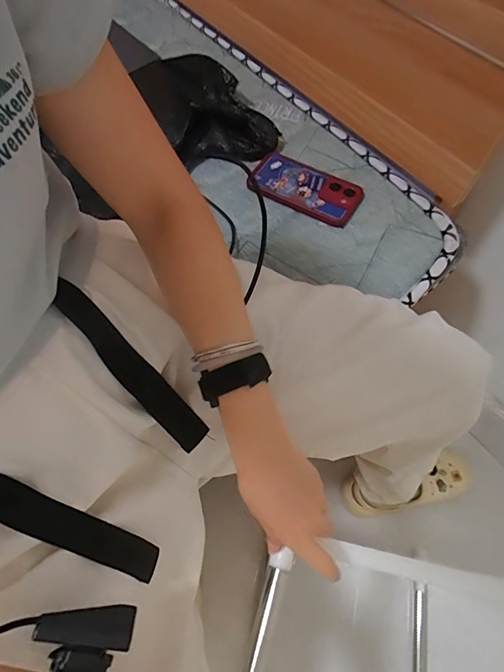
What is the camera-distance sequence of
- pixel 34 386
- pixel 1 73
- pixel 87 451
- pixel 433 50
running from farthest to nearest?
pixel 433 50
pixel 87 451
pixel 34 386
pixel 1 73

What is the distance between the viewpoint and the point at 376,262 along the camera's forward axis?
1.818 feet

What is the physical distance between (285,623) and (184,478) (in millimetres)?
512

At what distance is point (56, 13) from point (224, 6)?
2.186 feet

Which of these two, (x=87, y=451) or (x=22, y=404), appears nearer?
(x=22, y=404)

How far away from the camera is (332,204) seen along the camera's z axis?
0.58 metres

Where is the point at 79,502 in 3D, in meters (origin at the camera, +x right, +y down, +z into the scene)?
(-0.146, 0.140, 0.340)

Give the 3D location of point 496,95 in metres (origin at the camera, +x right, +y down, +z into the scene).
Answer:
(0.275, -0.271, 0.453)

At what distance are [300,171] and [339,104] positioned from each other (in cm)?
13.1

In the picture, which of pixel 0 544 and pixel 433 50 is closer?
pixel 0 544

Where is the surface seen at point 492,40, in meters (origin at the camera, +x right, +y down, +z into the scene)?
(0.261, -0.320, 0.435)

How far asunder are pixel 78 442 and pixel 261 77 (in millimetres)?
689

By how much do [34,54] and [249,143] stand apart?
0.48 m

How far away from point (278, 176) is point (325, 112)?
5.97 inches

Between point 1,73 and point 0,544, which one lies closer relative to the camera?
point 1,73

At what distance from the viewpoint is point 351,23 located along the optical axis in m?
0.55

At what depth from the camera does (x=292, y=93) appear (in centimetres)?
68.5

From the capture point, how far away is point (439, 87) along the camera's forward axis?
1.683ft

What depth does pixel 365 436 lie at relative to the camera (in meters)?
0.45

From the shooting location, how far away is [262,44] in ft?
2.24

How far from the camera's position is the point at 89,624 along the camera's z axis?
0.991 feet

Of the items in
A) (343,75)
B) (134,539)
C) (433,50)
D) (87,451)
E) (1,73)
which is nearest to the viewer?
(1,73)

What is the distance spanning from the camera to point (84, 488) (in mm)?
341
